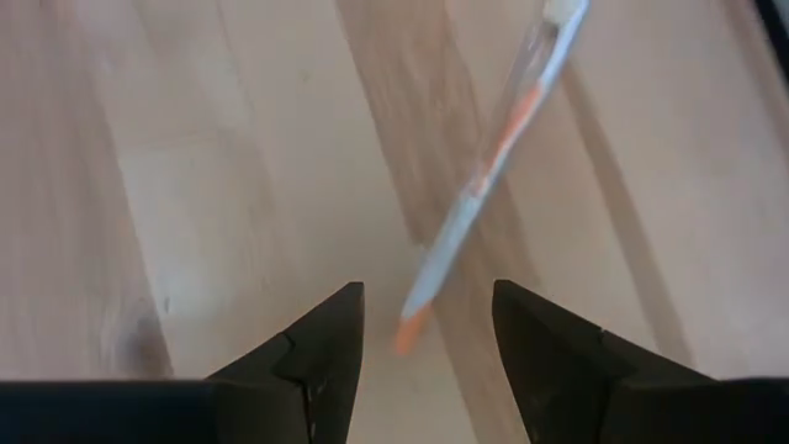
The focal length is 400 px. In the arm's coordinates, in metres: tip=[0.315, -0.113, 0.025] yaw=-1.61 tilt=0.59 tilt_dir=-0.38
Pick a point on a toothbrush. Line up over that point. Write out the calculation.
Toothbrush: at (437, 273)
Where the gripper would land: (403, 299)
Error right in the image ≈ 0.013 m
Error up in the image ≈ 0.010 m
Image right, in the arm's axes = (cos(yaw), sin(yaw)) = (cos(-1.61), sin(-1.61)) = (-0.039, -0.999)
Image up, in the arm's axes = (-sin(yaw), cos(yaw)) = (0.999, -0.039)
Move = error right * image right + error up * image up = 0.013 * (-0.039, -0.999) + 0.010 * (0.999, -0.039) = (0.009, -0.013) m
Goal = tip + move = (0.315, -0.113) + (0.009, -0.013) = (0.324, -0.126) m
Distance to move = sqrt(0.009^2 + (-0.013)^2) = 0.016 m
Lined up already (within 0.02 m)? 0.016 < 0.02, so yes
